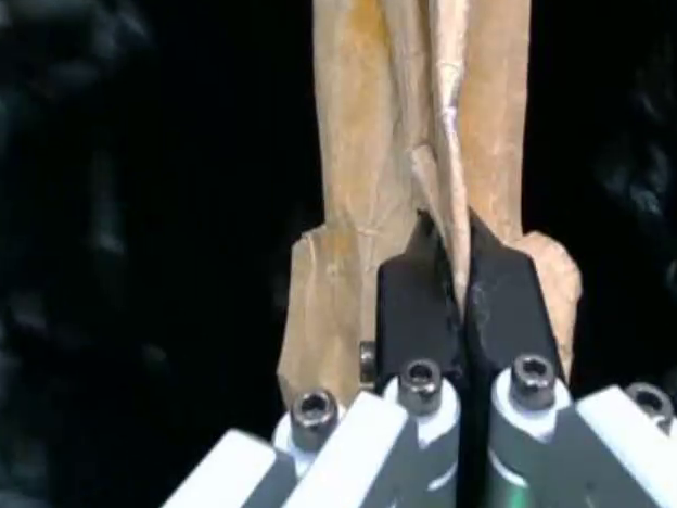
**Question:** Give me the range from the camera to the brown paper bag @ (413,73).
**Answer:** about 128 mm

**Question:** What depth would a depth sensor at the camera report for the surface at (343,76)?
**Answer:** about 150 mm

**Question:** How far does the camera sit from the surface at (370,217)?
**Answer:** about 147 mm

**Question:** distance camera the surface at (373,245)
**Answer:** about 145 mm

